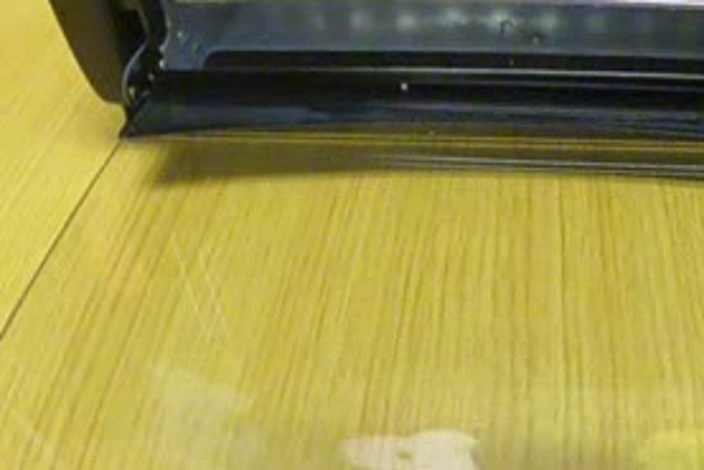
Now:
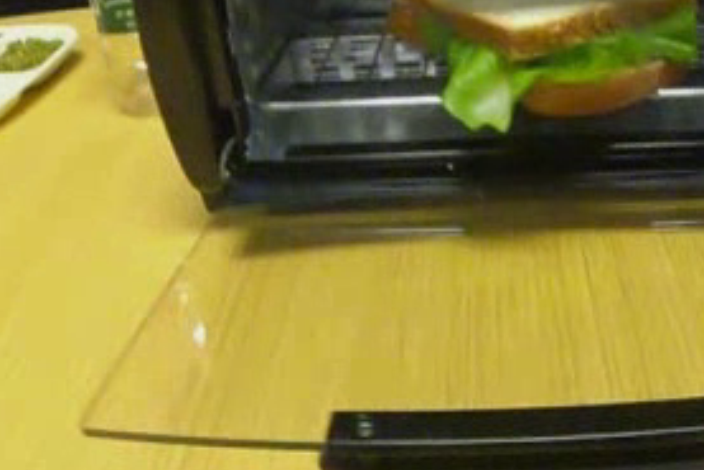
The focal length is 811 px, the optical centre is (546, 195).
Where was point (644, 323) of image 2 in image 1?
[623, 308]
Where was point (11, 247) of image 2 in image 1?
out of view
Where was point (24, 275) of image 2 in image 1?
out of view
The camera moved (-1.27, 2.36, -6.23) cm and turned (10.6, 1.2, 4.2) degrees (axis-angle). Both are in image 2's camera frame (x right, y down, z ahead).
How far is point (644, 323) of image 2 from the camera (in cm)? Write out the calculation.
Same point in image 1: (623, 308)
Lens distortion: too large to triangulate
Depth by eye ≈ 27.1 cm
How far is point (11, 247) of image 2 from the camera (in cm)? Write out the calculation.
Same point in image 1: out of view, so can't triangulate
Depth by eye ≈ 30.8 cm
